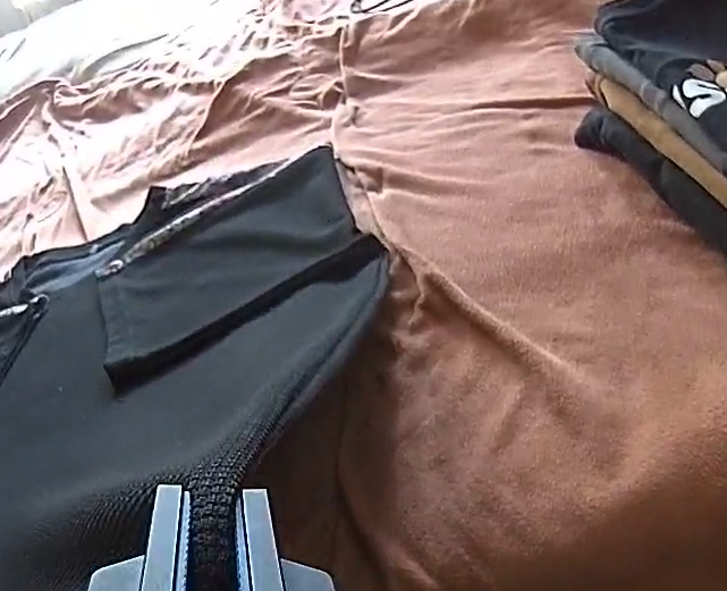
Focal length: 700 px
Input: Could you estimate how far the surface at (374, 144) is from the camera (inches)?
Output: 26 in.
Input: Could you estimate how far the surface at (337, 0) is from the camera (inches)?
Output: 41 in.
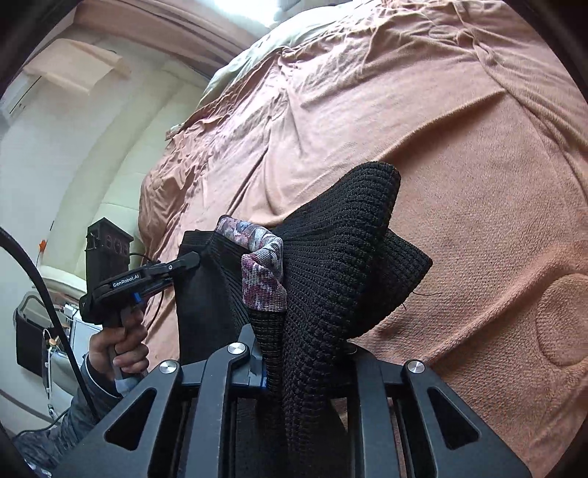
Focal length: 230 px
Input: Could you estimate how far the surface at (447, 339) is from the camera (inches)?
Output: 4 in.
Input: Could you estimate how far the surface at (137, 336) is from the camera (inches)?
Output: 8 in.
